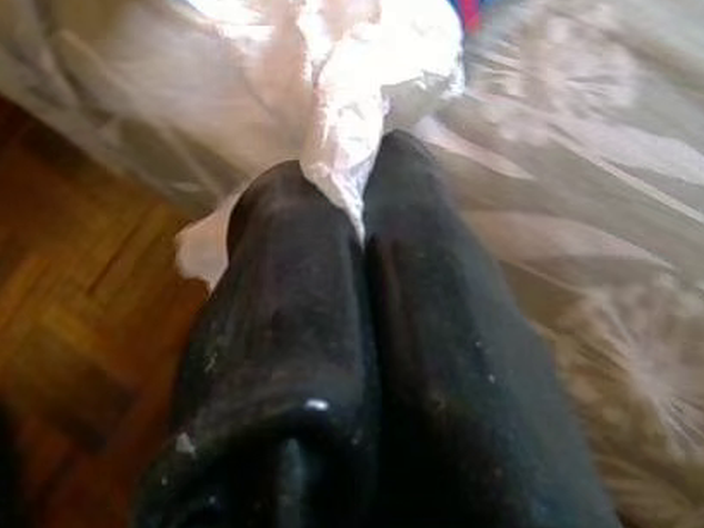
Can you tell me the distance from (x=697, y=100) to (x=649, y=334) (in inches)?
3.41

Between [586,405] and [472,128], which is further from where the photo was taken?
[586,405]

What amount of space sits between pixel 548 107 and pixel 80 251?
56.7cm

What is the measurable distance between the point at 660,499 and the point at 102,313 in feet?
1.795

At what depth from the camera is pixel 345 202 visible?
0.229ft

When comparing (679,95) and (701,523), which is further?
(701,523)

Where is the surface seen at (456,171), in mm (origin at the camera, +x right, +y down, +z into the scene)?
(37, -33, 249)

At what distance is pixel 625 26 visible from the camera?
0.805ft

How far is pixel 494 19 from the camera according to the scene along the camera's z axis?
238 millimetres

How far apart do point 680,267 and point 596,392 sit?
61mm

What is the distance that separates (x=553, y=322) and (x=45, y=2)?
23.5 cm

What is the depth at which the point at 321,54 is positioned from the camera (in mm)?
87

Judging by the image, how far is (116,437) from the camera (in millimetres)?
697

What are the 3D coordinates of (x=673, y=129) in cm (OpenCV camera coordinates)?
(11.5, -4.8, 24.8)

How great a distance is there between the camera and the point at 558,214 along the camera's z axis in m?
0.250

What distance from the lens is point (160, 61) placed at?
0.261 m

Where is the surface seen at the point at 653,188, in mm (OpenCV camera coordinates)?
(108, -27, 250)

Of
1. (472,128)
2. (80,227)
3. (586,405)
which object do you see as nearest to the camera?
(472,128)

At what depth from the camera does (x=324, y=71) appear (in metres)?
0.083

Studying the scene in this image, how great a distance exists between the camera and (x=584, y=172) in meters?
0.247

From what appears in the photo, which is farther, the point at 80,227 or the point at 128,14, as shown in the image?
the point at 80,227

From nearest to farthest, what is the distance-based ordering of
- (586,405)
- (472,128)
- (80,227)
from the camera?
(472,128) → (586,405) → (80,227)

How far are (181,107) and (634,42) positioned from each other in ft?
0.563
